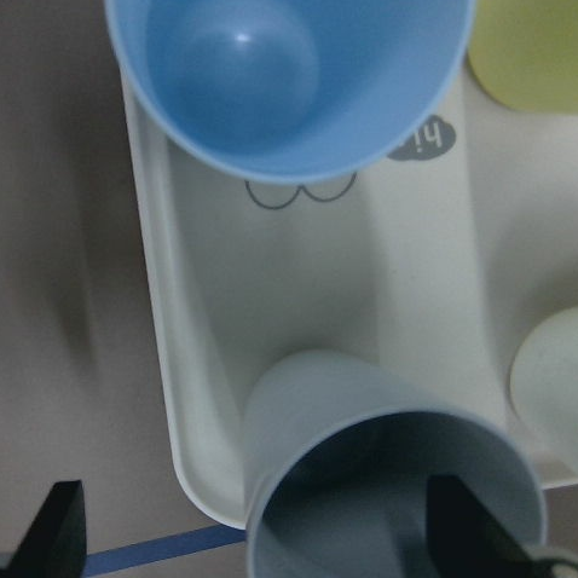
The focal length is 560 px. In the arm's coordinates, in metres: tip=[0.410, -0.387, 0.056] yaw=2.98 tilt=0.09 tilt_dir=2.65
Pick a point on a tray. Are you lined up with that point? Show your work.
Tray: pixel (183, 362)
Spot straight below the gripper: (252, 491)
Error right in the picture ≈ -0.017 m
Error up in the picture ≈ 0.023 m
Picture right, in the arm's axes = (cos(yaw), sin(yaw)) = (cos(2.98), sin(2.98)) = (-0.987, 0.161)
Picture up, in the arm's axes = (-sin(yaw), cos(yaw)) = (-0.161, -0.987)
Move = error right × picture right + error up × picture up = -0.017 × (-0.987, 0.161) + 0.023 × (-0.161, -0.987) = (0.013, -0.025) m
Goal = tip + move = (0.410, -0.387) + (0.013, -0.025) = (0.423, -0.412) m
Distance to move = √(0.013² + (-0.025)²) = 0.028 m
Lined up (within 0.02 m)? 0.028 ≥ 0.02, so no
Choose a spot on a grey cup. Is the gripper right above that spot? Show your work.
Grey cup: pixel (363, 483)
Spot straight below the gripper: (252, 491)
Error right in the picture ≈ 0.048 m
Error up in the picture ≈ -0.023 m
Picture right, in the arm's axes = (cos(yaw), sin(yaw)) = (cos(2.98), sin(2.98)) = (-0.987, 0.161)
Picture up, in the arm's axes = (-sin(yaw), cos(yaw)) = (-0.161, -0.987)
Move = error right × picture right + error up × picture up = 0.048 × (-0.987, 0.161) + (-0.023) × (-0.161, -0.987) = (-0.044, 0.030) m
Goal = tip + move = (0.410, -0.387) + (-0.044, 0.030) = (0.366, -0.357) m
Distance to move = √((-0.044)² + 0.030²) = 0.053 m
Lined up (within 0.02 m)? 0.053 ≥ 0.02, so no
